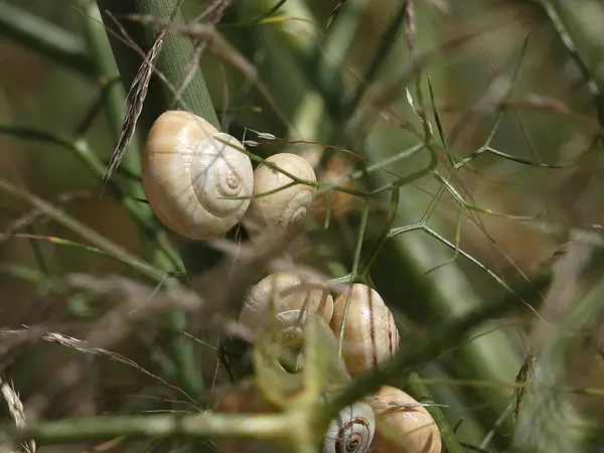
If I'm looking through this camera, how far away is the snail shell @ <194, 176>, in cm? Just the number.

13.8

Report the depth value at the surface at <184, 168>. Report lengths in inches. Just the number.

5.4

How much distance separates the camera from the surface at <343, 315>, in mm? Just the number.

139

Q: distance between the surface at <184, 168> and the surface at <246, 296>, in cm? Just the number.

1.7

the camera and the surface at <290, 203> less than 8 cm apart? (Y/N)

N

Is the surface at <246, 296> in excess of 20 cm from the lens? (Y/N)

N

